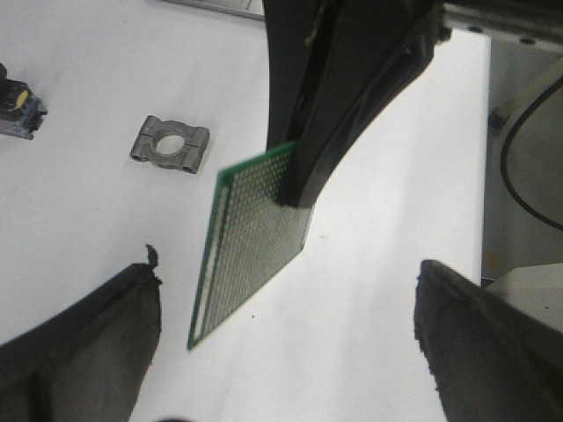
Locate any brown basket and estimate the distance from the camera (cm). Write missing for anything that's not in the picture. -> missing
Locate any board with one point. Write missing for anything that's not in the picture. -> (255, 229)
